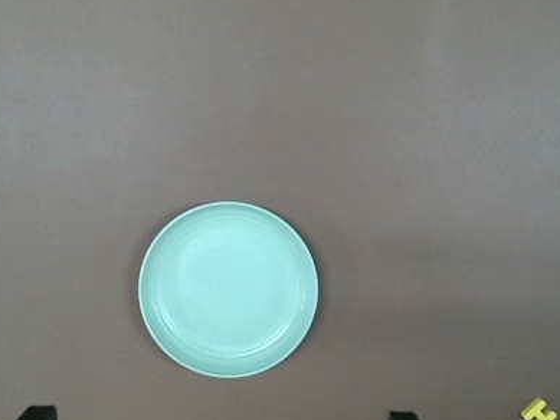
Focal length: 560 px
- how far away is the point at [33, 135] from the point at [222, 199]
[centimeters]
- 22.1 cm
- how far away is the point at [470, 291] from the point at [340, 249]
[centimeters]
- 16.4 cm
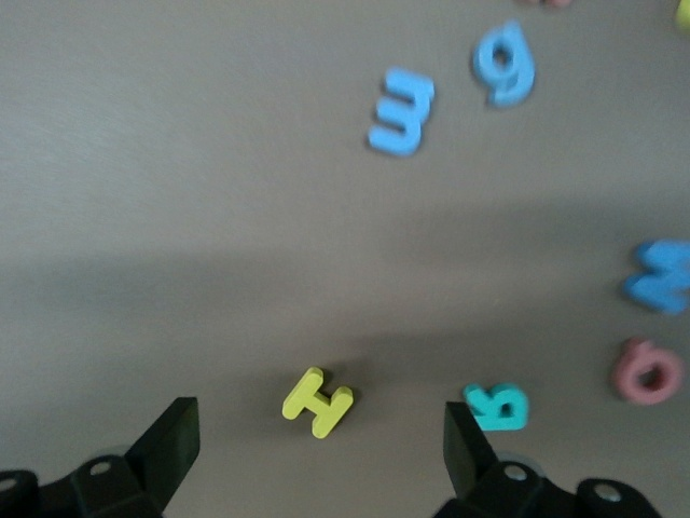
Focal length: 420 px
- how far away is the point at [193, 44] from the point at [518, 465]
[centimeters]
- 21.7 cm
- how far away is the point at [435, 90] from the point at [325, 71]
[centimeters]
- 5.5 cm
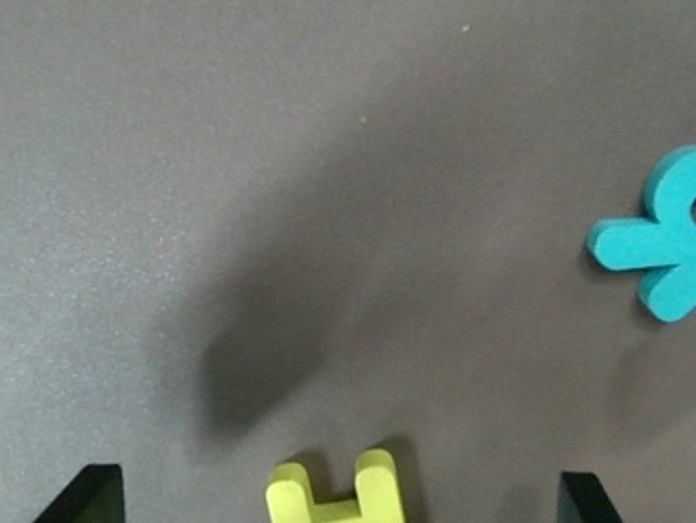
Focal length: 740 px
- how far away is the point at [421, 174] from the point at [350, 508]
[centimeters]
- 7.8 cm
- how far away is the point at [506, 141] from the point at [596, 27]
[centimeters]
- 2.9 cm
